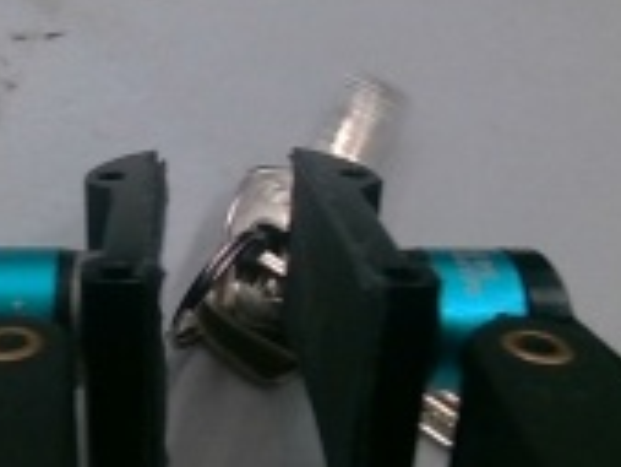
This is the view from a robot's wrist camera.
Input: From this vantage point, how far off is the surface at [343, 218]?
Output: 0.088 meters
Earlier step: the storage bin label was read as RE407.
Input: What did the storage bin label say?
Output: It said RE407.
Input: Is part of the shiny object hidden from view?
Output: Yes, the right jaw covers part of it.
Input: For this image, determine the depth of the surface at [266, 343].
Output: 0.117 meters
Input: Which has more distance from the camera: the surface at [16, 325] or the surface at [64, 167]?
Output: The surface at [64, 167]
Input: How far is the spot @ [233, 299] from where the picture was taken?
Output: 0.115 meters
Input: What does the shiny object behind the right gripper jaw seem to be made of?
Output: It seems to be made mostly of metal.
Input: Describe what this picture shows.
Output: Two black gripper jaws with bright blue parts are held over a plain grey surface, with a shiny object and a ring partly hidden behind the right jaw.
